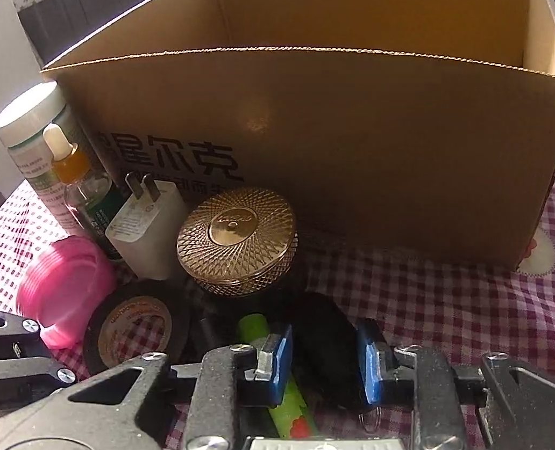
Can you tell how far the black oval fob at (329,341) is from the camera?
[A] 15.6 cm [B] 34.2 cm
A

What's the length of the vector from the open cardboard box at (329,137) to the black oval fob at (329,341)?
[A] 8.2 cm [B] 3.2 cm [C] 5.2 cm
A

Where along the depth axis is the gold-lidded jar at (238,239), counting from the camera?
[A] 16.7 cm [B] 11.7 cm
A

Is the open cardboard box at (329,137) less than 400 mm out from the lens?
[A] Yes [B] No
A

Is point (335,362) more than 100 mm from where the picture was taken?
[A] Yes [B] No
A

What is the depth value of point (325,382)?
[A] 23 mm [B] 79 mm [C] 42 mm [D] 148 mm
D

